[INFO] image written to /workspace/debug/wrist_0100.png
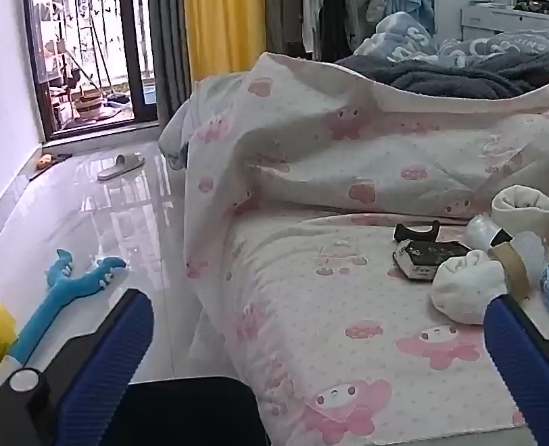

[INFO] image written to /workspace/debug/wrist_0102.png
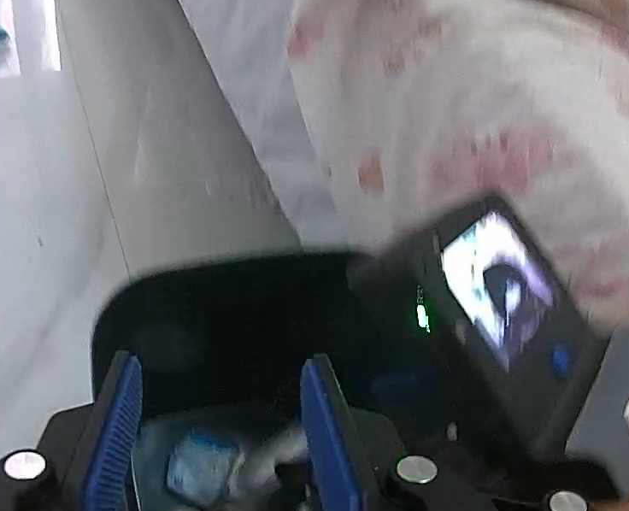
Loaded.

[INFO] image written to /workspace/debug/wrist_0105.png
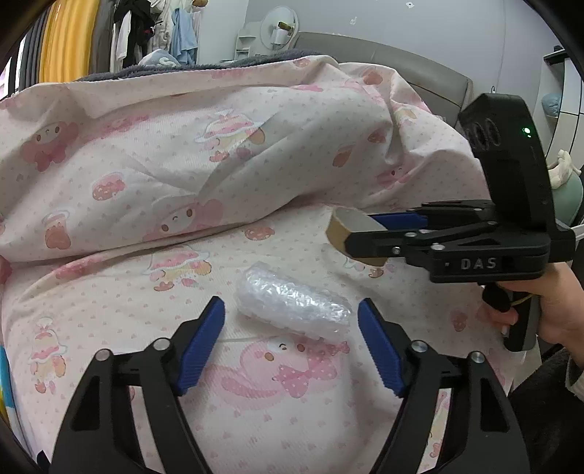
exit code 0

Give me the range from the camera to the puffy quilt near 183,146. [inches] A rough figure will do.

6

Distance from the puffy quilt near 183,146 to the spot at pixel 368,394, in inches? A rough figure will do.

8

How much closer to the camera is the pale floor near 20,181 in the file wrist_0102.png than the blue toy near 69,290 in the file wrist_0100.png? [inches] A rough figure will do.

17

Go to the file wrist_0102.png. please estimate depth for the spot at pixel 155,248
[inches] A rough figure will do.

25

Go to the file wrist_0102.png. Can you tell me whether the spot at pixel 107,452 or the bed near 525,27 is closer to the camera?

spot at pixel 107,452

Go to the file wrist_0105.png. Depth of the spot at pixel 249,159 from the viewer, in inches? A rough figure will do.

7

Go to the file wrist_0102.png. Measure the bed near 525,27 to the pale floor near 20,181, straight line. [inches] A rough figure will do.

25

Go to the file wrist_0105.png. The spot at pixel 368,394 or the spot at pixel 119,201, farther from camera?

spot at pixel 119,201

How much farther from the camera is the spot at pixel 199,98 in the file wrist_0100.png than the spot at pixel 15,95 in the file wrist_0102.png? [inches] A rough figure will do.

17

